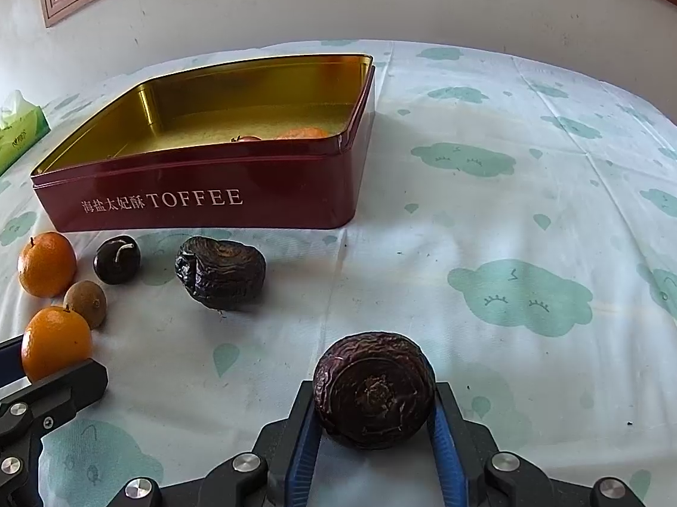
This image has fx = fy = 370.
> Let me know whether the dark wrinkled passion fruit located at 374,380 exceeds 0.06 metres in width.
nope
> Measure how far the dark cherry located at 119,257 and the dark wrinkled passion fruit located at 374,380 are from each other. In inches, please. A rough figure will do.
6 inches
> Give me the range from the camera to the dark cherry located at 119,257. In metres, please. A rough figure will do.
0.15 metres
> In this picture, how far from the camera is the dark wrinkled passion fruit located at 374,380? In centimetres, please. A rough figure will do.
10 centimetres
